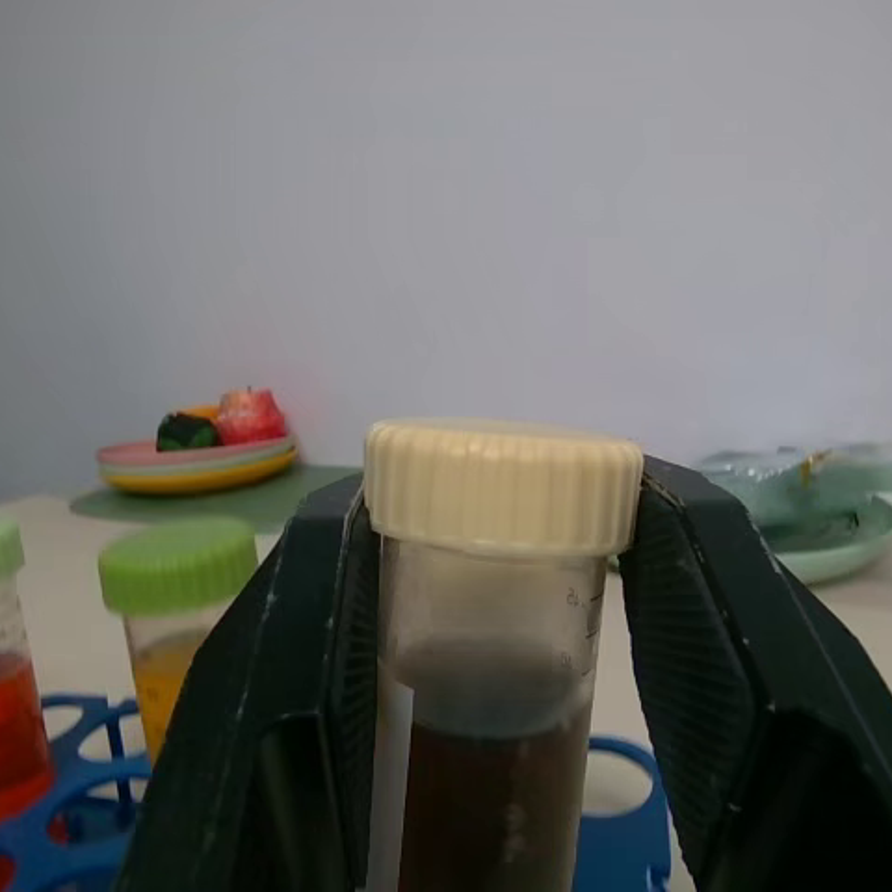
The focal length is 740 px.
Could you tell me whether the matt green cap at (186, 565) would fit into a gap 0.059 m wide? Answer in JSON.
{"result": true}
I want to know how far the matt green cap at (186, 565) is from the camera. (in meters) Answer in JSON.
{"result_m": 0.166}
